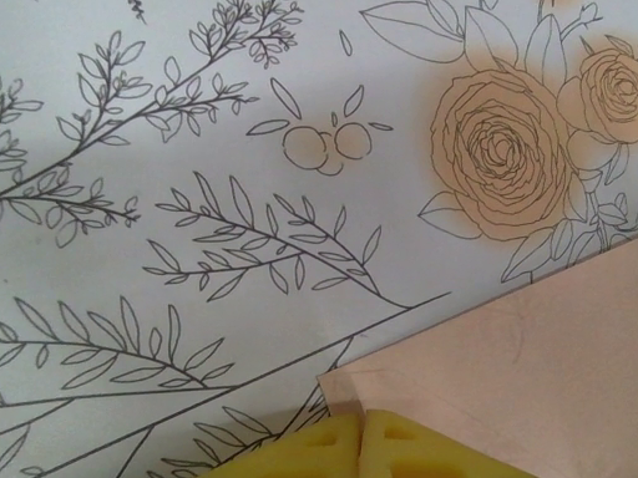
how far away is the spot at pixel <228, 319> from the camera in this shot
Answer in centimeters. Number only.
9.2
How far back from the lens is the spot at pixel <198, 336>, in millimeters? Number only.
90
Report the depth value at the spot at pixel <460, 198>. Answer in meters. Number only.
0.108
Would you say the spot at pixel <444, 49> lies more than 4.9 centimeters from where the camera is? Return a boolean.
True
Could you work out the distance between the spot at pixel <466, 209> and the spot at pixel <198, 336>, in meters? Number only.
0.063
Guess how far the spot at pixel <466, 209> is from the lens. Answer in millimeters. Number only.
108
